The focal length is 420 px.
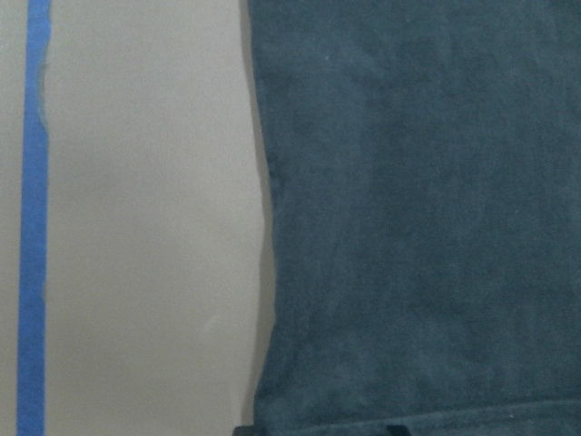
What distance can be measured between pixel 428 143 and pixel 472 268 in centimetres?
5.7

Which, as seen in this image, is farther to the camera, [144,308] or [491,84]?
[491,84]

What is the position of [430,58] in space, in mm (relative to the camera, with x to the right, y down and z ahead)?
(64, -74, 192)

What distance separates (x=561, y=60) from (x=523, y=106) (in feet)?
0.105

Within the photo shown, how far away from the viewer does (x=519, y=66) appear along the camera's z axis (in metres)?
0.195

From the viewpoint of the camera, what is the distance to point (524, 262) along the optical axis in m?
0.179

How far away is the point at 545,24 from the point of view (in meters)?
0.199

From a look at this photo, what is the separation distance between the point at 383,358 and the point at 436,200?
7.0 cm

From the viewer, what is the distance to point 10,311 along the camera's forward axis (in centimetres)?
16.0

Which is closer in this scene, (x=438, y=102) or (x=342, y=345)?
(x=342, y=345)

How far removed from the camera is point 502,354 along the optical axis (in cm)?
17.1

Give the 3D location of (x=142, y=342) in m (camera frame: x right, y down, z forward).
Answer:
(-0.057, 0.047, 0.163)

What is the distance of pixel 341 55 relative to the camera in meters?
0.188

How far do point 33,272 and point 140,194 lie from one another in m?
0.050

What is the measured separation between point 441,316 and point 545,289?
4.7 cm

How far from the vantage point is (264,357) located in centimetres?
16.6

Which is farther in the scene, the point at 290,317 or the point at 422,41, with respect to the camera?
the point at 422,41

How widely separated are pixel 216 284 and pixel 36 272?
69mm

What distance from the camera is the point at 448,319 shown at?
0.172 metres

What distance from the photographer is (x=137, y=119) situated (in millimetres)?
177

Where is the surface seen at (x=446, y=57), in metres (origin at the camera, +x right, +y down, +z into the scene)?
(0.071, -0.074, 0.193)
